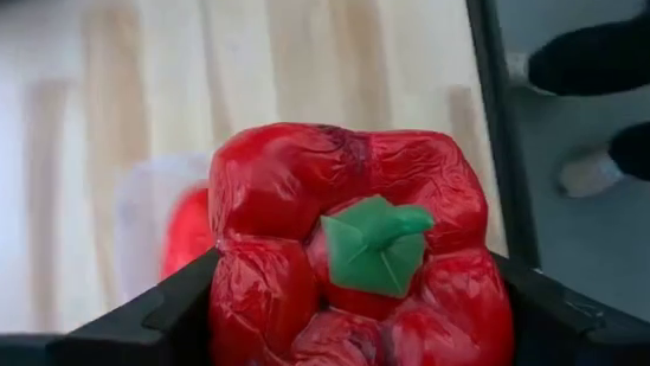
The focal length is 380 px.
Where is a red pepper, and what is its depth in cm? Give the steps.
Position in the image: (358, 268)
Opposite edges: (221, 259), (490, 260)
Span in pixels = √((490 - 221)² + (260 - 259)²) = 269 px
Actual span ≈ 5.5 cm
Depth = focal length · actual span / span in pixels = 380 · 5.5 / 269 = 7.8 cm
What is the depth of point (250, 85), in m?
0.27
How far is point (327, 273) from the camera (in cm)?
7.6
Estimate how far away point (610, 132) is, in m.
1.08
